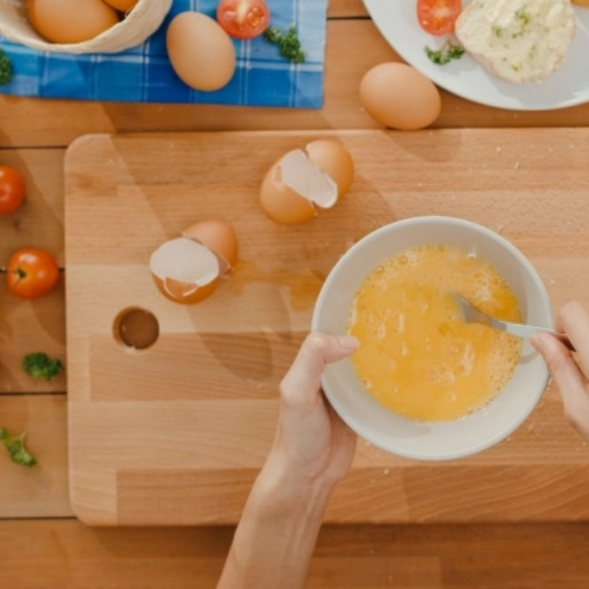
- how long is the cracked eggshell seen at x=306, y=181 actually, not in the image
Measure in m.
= 0.072
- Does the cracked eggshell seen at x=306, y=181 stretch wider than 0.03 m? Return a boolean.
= True
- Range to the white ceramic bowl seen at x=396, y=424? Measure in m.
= 0.874
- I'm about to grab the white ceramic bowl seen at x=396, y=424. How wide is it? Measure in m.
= 0.157
